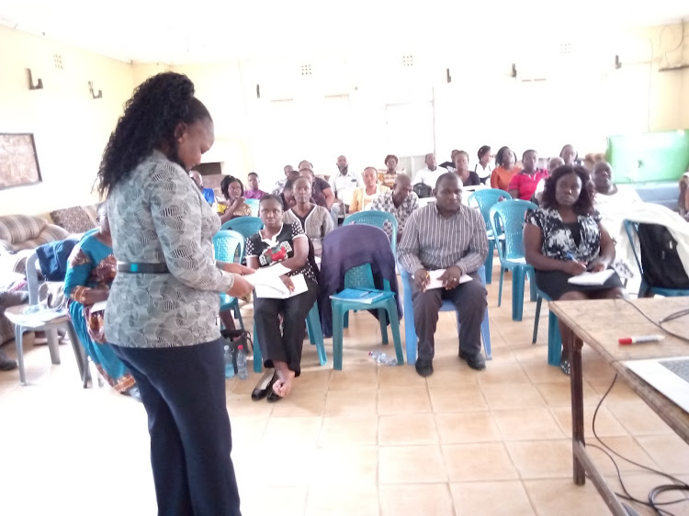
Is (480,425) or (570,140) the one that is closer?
(480,425)

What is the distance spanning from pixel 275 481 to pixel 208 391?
0.86 meters

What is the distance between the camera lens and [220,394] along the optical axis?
142 centimetres

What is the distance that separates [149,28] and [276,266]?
4.97m

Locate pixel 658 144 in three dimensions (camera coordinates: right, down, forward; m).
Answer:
(4.90, -1.77, 7.84)

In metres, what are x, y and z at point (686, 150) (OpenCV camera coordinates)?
(5.36, -1.69, 7.87)

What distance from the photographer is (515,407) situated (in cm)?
246

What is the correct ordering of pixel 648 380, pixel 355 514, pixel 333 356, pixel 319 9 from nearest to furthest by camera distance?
pixel 648 380 < pixel 355 514 < pixel 333 356 < pixel 319 9

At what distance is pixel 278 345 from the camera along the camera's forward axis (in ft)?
9.23

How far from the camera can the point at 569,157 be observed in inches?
256

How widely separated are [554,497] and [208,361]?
135 centimetres

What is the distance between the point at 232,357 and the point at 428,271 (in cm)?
130

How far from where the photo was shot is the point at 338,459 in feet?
7.06

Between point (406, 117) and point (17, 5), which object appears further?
point (406, 117)

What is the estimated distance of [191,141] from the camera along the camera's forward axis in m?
1.33

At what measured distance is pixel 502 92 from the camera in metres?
8.31

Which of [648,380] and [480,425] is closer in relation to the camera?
[648,380]

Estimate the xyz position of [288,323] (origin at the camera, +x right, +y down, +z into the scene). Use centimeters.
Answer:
(-32, 38, 288)

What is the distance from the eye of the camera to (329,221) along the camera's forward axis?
3.92 m

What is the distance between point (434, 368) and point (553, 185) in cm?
131

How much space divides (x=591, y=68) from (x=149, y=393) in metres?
8.77

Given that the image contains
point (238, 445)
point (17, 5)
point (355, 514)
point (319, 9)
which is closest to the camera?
point (355, 514)

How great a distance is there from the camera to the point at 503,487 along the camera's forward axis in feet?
6.20
